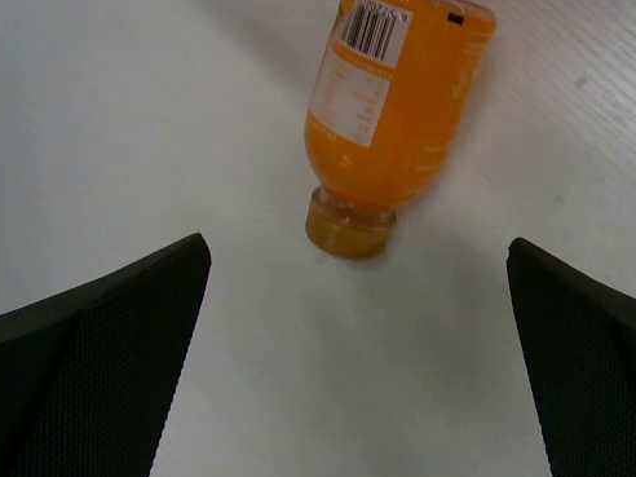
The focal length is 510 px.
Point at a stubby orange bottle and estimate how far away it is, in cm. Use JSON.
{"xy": [405, 49], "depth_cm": 17.2}
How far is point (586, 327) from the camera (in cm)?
9.2
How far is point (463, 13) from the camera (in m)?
0.173
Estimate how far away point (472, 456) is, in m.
0.251
